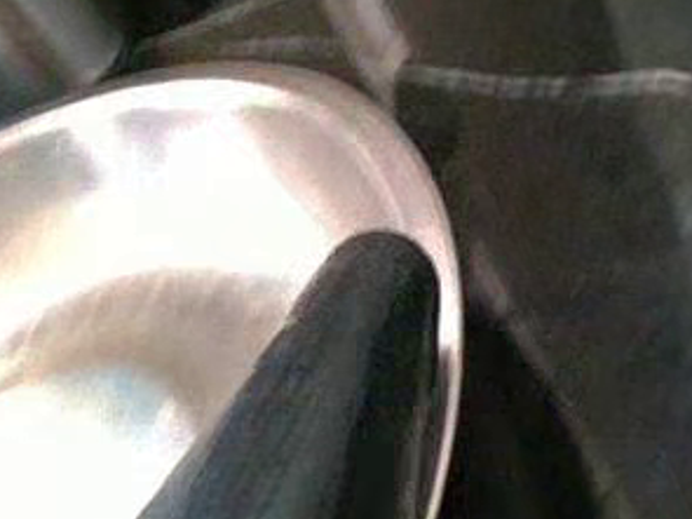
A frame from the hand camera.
The spot at [399, 186] or the spot at [346, 513]: which one is nearer the camera?
spot at [346, 513]

Tell me how far into the scene the spot at [191, 355] sits, measured from the camera. Answer in cm. A rough figure will do. Leave out the unit.
18

Need depth of the spot at [564, 90] from the camera. Answer in cm. A rough figure will do. Leave out the unit.
19

